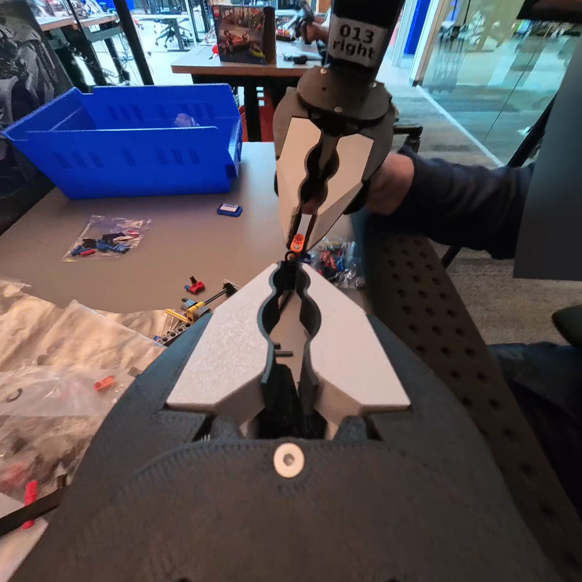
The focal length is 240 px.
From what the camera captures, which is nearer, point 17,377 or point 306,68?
point 17,377

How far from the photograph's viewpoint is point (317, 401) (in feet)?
0.236

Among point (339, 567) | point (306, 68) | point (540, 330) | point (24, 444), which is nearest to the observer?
point (339, 567)

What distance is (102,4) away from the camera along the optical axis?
236.3cm

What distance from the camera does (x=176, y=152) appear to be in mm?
352

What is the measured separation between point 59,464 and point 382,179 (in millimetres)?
395

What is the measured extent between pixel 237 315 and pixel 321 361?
0.037 meters

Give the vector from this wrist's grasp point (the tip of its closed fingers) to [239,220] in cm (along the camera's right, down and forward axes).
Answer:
(-7.8, -9.2, 22.1)

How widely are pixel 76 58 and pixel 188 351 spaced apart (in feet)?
11.619

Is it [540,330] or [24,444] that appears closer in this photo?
[24,444]

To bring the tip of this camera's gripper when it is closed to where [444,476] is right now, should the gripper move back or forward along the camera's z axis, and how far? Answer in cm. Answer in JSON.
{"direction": "back", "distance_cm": 10.1}

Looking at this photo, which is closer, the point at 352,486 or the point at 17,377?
the point at 352,486

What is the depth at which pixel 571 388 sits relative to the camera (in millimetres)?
301

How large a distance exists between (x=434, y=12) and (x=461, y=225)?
4.312 metres

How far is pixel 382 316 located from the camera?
0.249m

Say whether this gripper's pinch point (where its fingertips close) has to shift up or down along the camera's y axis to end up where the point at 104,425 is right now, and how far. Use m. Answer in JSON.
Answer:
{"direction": "down", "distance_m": 0.048}

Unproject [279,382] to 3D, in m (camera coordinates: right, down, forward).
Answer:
(-0.011, 0.082, 0.220)

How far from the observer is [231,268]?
310 millimetres

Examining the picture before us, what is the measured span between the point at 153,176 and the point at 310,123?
0.308m

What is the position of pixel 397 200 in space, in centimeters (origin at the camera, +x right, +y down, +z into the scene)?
(13.7, -11.7, 31.5)

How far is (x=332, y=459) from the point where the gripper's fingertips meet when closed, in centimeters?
11.4

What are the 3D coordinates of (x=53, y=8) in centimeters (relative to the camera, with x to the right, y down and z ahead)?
(-187.5, -222.8, 192.5)

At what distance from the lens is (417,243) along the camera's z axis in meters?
0.319

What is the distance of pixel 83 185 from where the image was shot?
0.383 metres

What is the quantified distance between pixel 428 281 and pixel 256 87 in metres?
1.534

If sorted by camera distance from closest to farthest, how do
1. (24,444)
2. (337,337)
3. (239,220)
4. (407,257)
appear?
(337,337) → (24,444) → (407,257) → (239,220)

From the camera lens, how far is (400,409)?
0.206 feet
